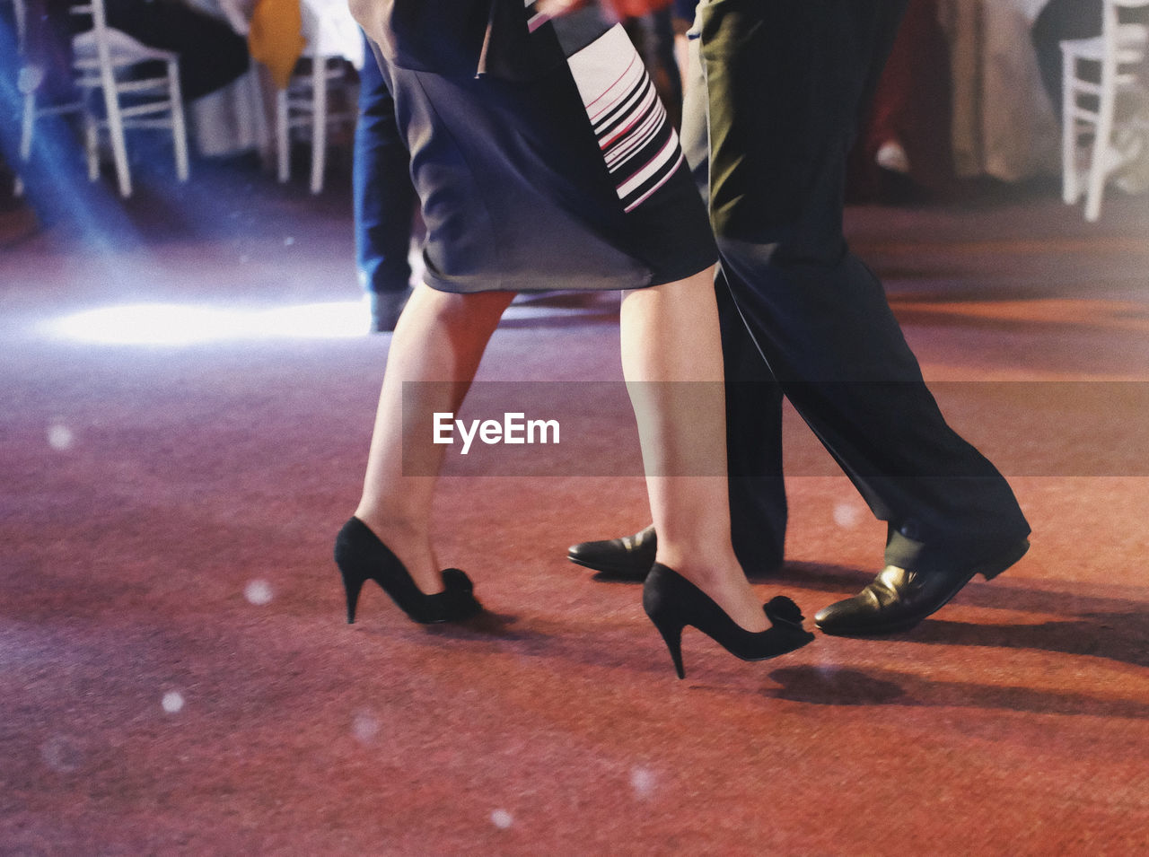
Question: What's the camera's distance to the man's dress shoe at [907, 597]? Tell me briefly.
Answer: Roughly 2.55 metres.

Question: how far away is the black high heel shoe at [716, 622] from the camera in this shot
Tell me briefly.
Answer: About 2.40 metres from the camera.

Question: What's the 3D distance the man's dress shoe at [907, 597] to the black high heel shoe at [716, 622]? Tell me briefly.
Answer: The distance is about 0.30 metres.

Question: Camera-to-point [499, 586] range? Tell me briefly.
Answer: The depth is 2.76 metres.

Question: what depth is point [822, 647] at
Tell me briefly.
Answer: It's roughly 2.53 metres from the lens.

